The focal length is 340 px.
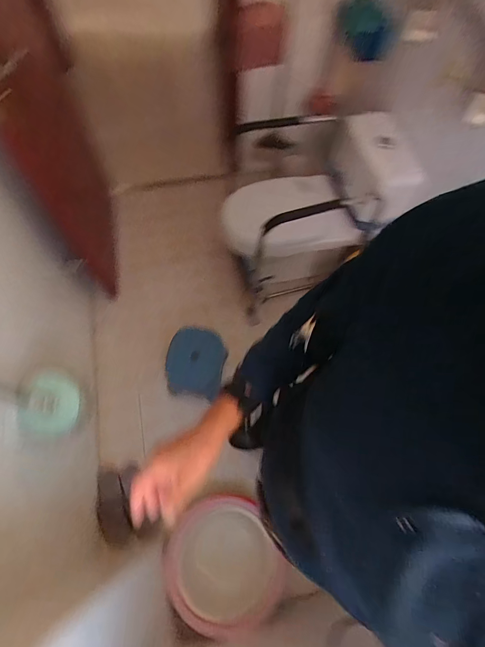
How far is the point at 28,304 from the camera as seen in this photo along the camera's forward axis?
1.392m

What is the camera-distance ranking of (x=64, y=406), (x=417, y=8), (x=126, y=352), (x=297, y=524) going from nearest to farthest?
(x=297, y=524)
(x=64, y=406)
(x=417, y=8)
(x=126, y=352)

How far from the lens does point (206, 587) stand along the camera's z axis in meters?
1.081

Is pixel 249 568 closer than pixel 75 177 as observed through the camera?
Yes

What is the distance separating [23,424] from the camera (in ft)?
2.636

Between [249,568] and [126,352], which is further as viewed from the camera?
[126,352]

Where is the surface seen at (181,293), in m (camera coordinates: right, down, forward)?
(-0.287, -0.140, 1.600)

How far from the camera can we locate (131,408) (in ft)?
5.243

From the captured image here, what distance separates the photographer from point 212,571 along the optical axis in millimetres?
1103

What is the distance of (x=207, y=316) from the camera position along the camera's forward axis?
163.5 cm

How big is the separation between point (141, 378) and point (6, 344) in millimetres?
564

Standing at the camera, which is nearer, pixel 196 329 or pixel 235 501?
pixel 235 501

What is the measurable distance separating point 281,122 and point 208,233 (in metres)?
0.846

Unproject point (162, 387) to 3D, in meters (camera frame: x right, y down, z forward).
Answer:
(-0.388, 0.309, 1.650)

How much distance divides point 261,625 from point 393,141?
1.679m

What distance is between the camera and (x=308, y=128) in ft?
4.261

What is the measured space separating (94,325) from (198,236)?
785 millimetres

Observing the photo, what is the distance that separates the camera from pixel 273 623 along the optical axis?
1047 millimetres

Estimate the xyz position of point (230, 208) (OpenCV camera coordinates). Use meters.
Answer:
(-0.049, -0.478, 1.415)

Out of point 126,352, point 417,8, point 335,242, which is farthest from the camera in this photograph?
point 126,352

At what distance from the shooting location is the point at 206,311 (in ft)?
5.347

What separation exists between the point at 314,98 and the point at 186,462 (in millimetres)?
1745

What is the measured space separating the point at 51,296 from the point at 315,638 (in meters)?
1.523
